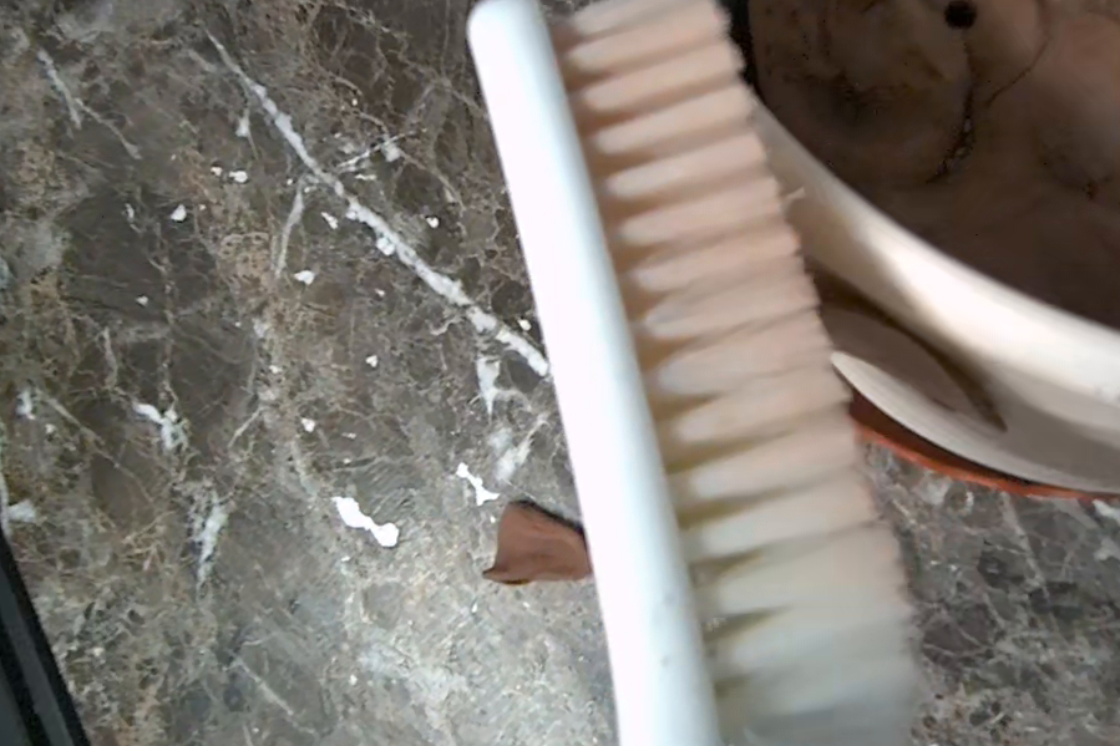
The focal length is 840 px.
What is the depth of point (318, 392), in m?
0.319
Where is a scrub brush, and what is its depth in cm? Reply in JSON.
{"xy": [617, 363], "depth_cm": 8.5}
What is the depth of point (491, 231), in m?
0.311
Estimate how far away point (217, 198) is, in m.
0.345
